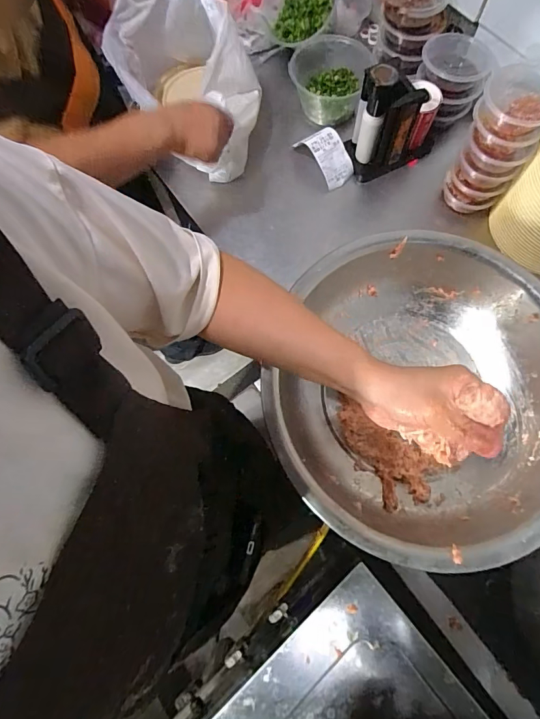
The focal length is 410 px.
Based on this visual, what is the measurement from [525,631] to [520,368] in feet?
1.74

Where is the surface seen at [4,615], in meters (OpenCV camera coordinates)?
(-0.123, 0.118, 0.217)

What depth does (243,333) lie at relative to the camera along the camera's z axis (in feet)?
1.19

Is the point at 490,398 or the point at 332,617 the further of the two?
the point at 332,617

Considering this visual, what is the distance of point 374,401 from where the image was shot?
34.0cm

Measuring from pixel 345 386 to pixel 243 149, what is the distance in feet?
1.52

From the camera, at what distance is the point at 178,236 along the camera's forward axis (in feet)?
1.11

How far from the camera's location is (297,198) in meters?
0.64

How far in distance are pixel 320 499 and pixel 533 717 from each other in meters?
0.70

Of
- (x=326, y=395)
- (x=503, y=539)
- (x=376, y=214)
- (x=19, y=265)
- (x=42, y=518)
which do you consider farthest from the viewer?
(x=376, y=214)

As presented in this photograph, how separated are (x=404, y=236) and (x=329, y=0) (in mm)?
466

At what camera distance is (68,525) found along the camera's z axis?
238 millimetres

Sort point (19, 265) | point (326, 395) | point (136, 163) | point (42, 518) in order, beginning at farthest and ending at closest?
point (326, 395) > point (136, 163) > point (42, 518) > point (19, 265)

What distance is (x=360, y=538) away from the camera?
0.42m

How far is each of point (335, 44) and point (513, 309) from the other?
1.744ft

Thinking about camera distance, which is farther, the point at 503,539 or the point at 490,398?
the point at 503,539

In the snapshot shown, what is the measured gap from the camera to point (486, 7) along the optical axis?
52.6 centimetres

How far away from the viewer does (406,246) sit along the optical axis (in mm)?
502

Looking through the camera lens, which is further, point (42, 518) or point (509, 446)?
point (509, 446)

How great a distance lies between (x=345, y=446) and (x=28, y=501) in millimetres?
398

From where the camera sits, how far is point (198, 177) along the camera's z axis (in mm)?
651

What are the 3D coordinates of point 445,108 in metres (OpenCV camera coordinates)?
(0.286, -0.409, 0.595)

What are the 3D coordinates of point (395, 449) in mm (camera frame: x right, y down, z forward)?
(164, 111, 527)
